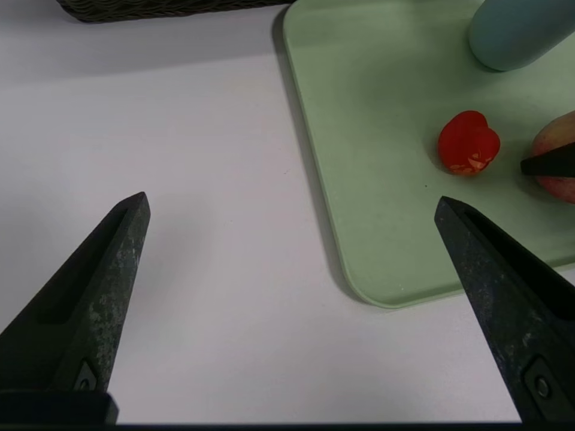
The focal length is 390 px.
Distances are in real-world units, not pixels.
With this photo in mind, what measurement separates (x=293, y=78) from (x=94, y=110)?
0.530 ft

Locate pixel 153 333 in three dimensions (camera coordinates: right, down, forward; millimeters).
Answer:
(-92, 81, 258)

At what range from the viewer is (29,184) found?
0.268 metres

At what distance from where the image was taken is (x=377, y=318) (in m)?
0.288

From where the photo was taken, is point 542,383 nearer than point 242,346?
Yes

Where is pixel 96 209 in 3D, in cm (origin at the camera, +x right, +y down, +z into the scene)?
(-13.9, -0.5, 27.2)

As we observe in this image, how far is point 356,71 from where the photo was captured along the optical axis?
1.104 feet

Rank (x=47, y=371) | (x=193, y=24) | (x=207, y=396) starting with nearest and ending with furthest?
(x=47, y=371)
(x=207, y=396)
(x=193, y=24)

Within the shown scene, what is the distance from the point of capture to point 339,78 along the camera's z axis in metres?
0.332

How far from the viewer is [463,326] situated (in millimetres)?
297

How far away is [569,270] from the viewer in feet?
1.062

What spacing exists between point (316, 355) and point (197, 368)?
0.272ft

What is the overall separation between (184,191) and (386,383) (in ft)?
0.661

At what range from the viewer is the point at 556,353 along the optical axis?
7.6cm

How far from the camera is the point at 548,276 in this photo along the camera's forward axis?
0.091 m

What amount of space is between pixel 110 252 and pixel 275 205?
209 millimetres

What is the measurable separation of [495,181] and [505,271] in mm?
271

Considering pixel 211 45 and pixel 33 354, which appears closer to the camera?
pixel 33 354

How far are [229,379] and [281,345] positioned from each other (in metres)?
0.042

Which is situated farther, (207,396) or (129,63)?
(129,63)

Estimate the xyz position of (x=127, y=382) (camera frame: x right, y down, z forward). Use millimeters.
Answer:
(-106, 111, 248)

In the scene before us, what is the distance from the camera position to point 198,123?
0.303 meters

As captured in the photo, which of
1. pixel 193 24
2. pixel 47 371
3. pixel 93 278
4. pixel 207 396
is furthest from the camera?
pixel 193 24
